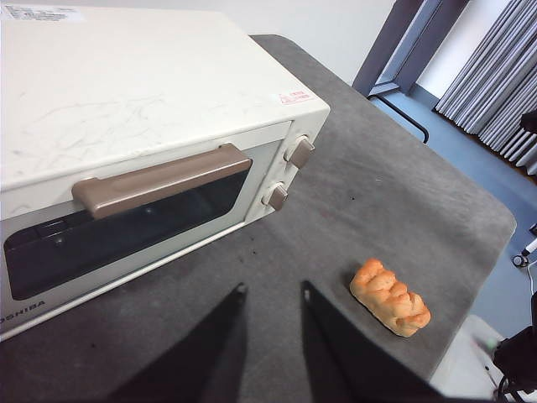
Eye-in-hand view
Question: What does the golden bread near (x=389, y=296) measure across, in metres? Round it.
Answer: 0.06 metres

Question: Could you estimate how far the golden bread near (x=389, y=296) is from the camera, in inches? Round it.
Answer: 19 inches

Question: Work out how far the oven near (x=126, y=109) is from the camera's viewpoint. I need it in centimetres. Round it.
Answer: 29 centimetres

